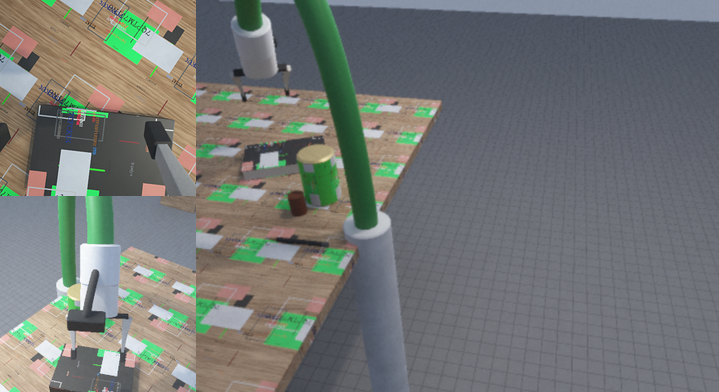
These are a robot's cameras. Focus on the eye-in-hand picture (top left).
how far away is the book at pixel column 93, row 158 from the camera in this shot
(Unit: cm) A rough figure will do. I'd estimate 22 centimeters.
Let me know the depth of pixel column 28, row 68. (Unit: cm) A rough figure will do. Close to 26 centimeters.
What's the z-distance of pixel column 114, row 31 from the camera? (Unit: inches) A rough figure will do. That's 10 inches.
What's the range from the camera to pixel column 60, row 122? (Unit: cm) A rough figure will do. Roughly 22 centimeters from the viewpoint.
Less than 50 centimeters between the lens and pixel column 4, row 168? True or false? true
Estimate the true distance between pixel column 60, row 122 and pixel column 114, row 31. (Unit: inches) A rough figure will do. ~6 inches
